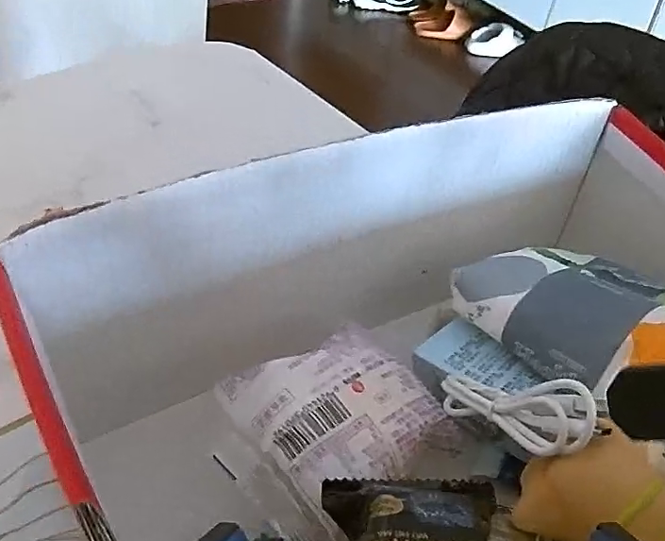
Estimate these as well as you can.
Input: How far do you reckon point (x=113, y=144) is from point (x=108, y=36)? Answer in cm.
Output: ~86.4 cm
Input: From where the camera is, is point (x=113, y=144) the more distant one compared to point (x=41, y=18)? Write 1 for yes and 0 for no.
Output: 0
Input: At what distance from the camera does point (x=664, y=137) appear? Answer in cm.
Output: ~55.7 cm
